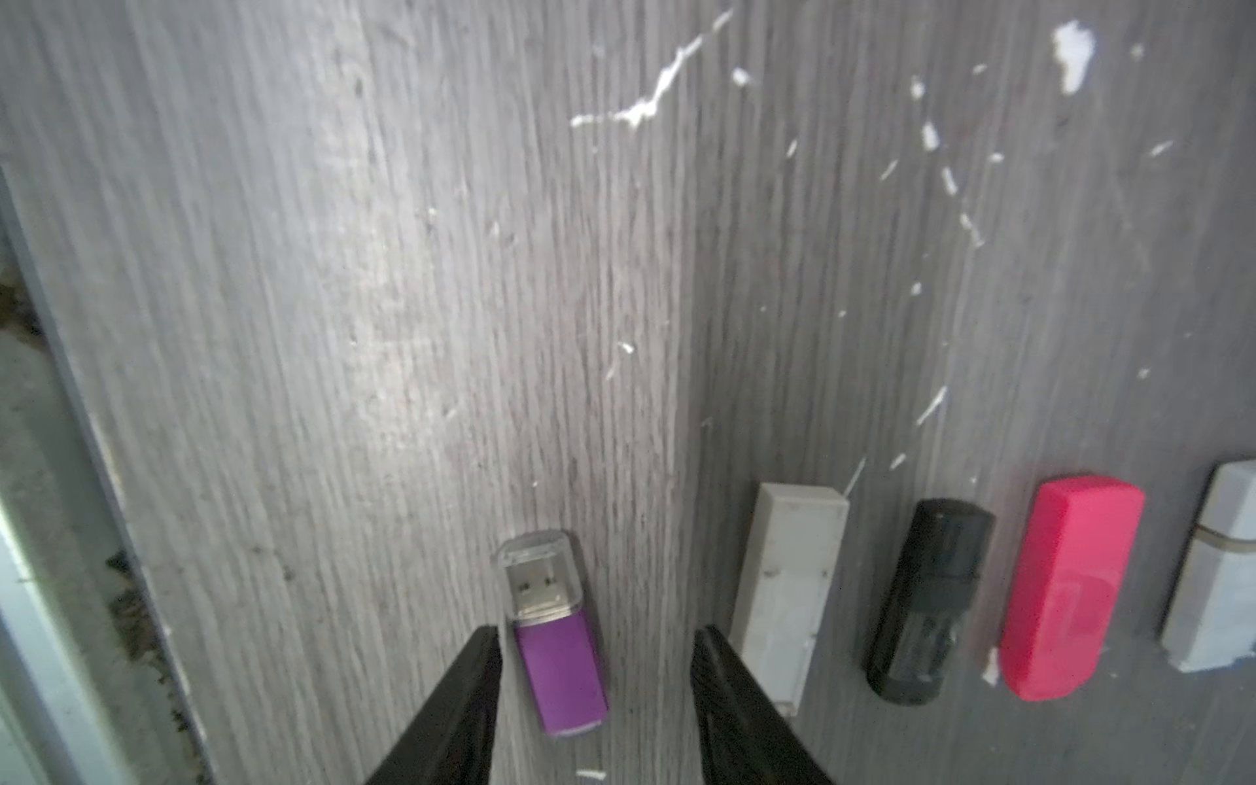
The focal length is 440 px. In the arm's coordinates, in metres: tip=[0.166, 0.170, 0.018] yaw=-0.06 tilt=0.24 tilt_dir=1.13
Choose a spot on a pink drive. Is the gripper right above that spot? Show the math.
Pink drive: pixel (1070, 585)
Where the gripper would land: (604, 614)
Gap right in the picture ≈ 0.110 m
Gap up in the picture ≈ 0.008 m
Picture right, in the arm's axes = (cos(yaw), sin(yaw)) = (cos(-0.06), sin(-0.06)) = (0.998, -0.060)
Picture up, in the arm's axes = (-sin(yaw), cos(yaw)) = (0.060, 0.998)
Move = gap right · picture right + gap up · picture up = 0.110 · (0.998, -0.060) + 0.008 · (0.060, 0.998) = (0.110, 0.001) m
New position = tip + move = (0.166, 0.170) + (0.110, 0.001) = (0.276, 0.171) m
Length of the move = √(0.110² + 0.001²) = 0.110 m
Lined up (within 0.02 m)? 0.110 ≥ 0.02, so no
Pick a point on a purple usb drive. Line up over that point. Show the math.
Purple usb drive: pixel (560, 670)
Where the gripper would land: (604, 614)
Gap right in the picture ≈ -0.011 m
Gap up in the picture ≈ -0.008 m
Picture right, in the arm's axes = (cos(yaw), sin(yaw)) = (cos(-0.06), sin(-0.06)) = (0.998, -0.060)
Picture up, in the arm's axes = (-sin(yaw), cos(yaw)) = (0.060, 0.998)
Move = gap right · picture right + gap up · picture up = -0.011 · (0.998, -0.060) + (-0.008) · (0.060, 0.998) = (-0.011, -0.007) m
New position = tip + move = (0.166, 0.170) + (-0.011, -0.007) = (0.155, 0.163) m
Length of the move = √((-0.011)² + (-0.007)²) = 0.013 m
Already lined up (within 0.02 m)? 0.013 < 0.02, so yes
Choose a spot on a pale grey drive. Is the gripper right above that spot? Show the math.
Pale grey drive: pixel (791, 592)
Where the gripper would land: (604, 614)
Gap right in the picture ≈ 0.043 m
Gap up in the picture ≈ 0.007 m
Picture right, in the arm's axes = (cos(yaw), sin(yaw)) = (cos(-0.06), sin(-0.06)) = (0.998, -0.060)
Picture up, in the arm's axes = (-sin(yaw), cos(yaw)) = (0.060, 0.998)
Move = gap right · picture right + gap up · picture up = 0.043 · (0.998, -0.060) + 0.007 · (0.060, 0.998) = (0.043, 0.004) m
New position = tip + move = (0.166, 0.170) + (0.043, 0.004) = (0.209, 0.174) m
Length of the move = √(0.043² + 0.004²) = 0.043 m
Lined up (within 0.02 m)? 0.043 ≥ 0.02, so no
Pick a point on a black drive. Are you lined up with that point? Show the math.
Black drive: pixel (928, 597)
Where the gripper would land: (604, 614)
Gap right in the picture ≈ 0.075 m
Gap up in the picture ≈ 0.005 m
Picture right, in the arm's axes = (cos(yaw), sin(yaw)) = (cos(-0.06), sin(-0.06)) = (0.998, -0.060)
Picture up, in the arm's axes = (-sin(yaw), cos(yaw)) = (0.060, 0.998)
Move = gap right · picture right + gap up · picture up = 0.075 · (0.998, -0.060) + 0.005 · (0.060, 0.998) = (0.075, 0.000) m
New position = tip + move = (0.166, 0.170) + (0.075, 0.000) = (0.241, 0.170) m
Length of the move = √(0.075² + 0.000²) = 0.075 m
Lined up (within 0.02 m)? 0.075 ≥ 0.02, so no
